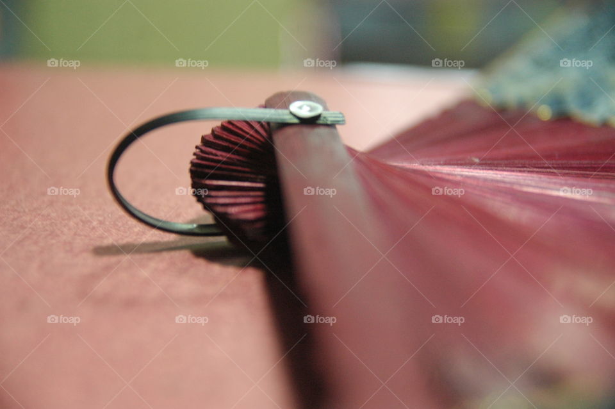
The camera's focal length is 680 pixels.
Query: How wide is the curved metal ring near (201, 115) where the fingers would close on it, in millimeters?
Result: About 16 millimeters.
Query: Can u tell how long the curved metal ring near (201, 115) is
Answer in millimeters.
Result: close to 30 millimeters
